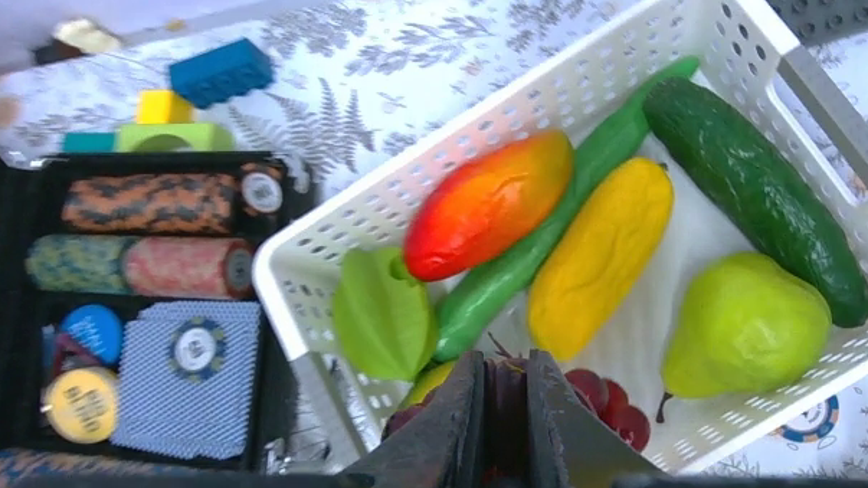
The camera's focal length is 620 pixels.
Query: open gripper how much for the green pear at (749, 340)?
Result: Approximately 2.8 in
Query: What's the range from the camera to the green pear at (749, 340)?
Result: Approximately 11.7 in
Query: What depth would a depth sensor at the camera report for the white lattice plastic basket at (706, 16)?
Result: Approximately 13.2 in
